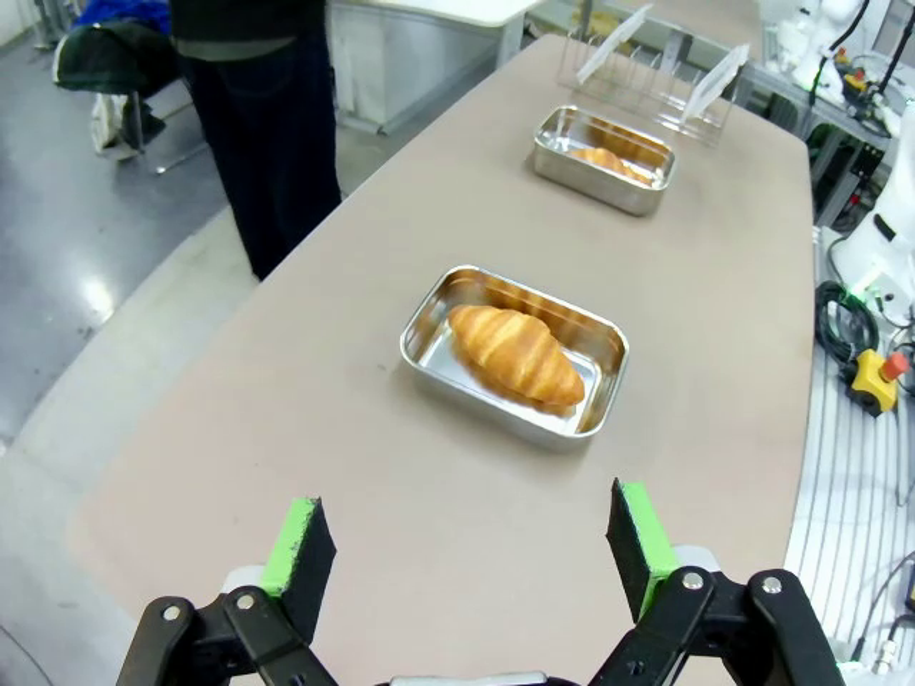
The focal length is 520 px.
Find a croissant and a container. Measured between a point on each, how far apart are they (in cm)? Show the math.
Croissant: pixel (509, 343), depth: about 45.9 cm
Container: pixel (595, 346), depth: about 48.2 cm
Offset in the image plane: about 8.5 cm
Depth offset = 48.2 - 45.9 = 2.3 cm
Distance = sqrt(offset in the image plane^2 + depth offset^2) = sqrt(8.5^2 + 2.3^2) = 8.8 cm
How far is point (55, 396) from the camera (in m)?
1.387
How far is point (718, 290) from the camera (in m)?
0.573
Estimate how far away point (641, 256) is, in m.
0.593
